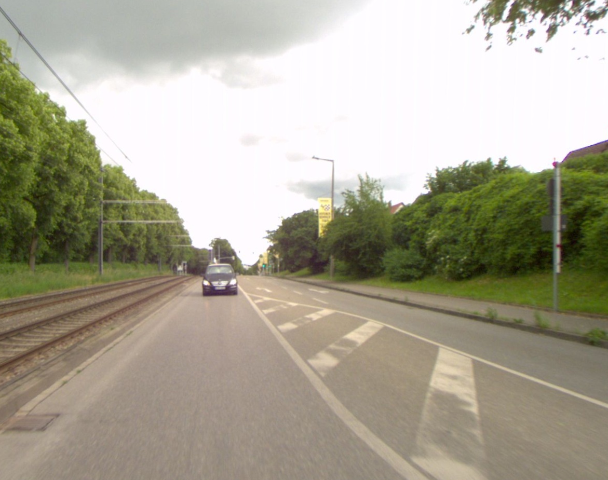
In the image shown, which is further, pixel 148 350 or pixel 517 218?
pixel 517 218

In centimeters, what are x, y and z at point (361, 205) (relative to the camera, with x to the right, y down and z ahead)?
(373, -239, 3582)

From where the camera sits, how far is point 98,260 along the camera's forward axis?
51.9m

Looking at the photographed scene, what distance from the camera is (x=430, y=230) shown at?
92.4 ft

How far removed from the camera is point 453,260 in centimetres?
2440

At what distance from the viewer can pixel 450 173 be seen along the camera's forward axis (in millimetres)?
30739

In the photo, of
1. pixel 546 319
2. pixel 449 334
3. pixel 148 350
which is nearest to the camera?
pixel 148 350

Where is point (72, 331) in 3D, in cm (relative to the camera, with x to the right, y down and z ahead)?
(-650, 255, 1218)

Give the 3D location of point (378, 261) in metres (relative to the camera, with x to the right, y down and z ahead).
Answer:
(5.07, 1.64, 36.37)

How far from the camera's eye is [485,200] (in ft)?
76.3

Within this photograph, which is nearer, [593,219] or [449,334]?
[449,334]

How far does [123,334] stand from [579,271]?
16440mm

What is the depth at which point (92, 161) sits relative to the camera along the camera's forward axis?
39059 mm

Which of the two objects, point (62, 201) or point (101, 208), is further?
point (101, 208)

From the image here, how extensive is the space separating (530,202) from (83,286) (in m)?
26.3

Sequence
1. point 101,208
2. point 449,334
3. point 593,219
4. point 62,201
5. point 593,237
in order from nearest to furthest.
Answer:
point 449,334
point 593,237
point 593,219
point 62,201
point 101,208

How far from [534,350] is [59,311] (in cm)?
1483

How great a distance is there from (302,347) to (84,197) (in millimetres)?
34248

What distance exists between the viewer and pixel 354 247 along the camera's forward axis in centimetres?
3607

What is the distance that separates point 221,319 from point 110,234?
3948 centimetres

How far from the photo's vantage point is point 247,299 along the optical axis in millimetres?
20824

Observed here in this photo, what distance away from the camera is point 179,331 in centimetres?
1145

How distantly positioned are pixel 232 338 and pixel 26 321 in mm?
7630
